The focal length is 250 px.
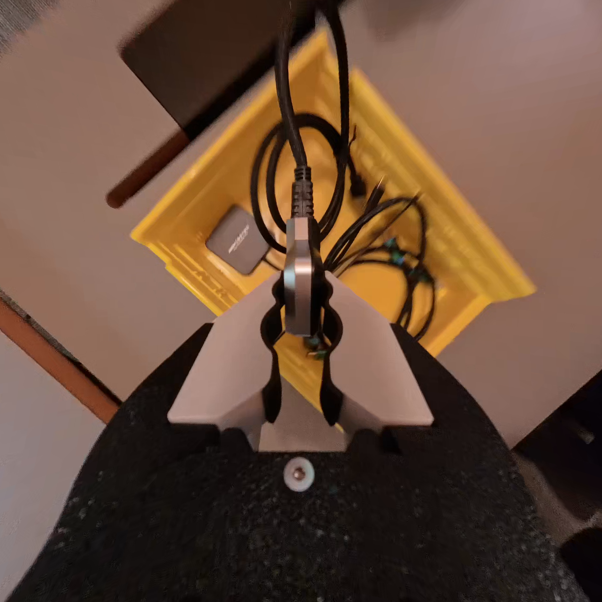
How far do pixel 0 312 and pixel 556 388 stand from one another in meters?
0.704

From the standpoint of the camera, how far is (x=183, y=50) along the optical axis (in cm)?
27.2

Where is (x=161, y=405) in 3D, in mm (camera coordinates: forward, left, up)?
(67, 37, -28)

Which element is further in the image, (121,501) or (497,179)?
(497,179)

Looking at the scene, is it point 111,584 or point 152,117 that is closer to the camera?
point 111,584

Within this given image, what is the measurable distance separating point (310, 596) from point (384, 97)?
0.395 meters

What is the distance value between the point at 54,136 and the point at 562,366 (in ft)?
2.283

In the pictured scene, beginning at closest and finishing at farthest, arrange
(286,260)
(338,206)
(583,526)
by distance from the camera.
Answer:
(286,260) < (338,206) < (583,526)

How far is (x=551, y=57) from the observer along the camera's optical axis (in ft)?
1.010

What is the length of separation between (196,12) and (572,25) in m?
0.441

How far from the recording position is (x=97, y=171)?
278 mm

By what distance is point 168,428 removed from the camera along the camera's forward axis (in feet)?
0.202

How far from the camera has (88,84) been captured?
0.268 meters

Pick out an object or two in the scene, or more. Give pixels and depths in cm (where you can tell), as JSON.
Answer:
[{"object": "small dark square box", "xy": [237, 244], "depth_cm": 28.7}, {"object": "coiled black cable", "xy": [270, 182]}, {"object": "yellow bin", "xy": [488, 260], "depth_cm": 23.7}, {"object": "switch", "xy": [298, 287], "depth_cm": 11.8}]

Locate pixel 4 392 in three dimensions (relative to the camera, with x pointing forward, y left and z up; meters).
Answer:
(0.269, 0.317, -0.098)

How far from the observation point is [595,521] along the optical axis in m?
0.420

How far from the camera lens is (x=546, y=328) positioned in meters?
0.350

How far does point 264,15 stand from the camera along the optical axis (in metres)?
0.274
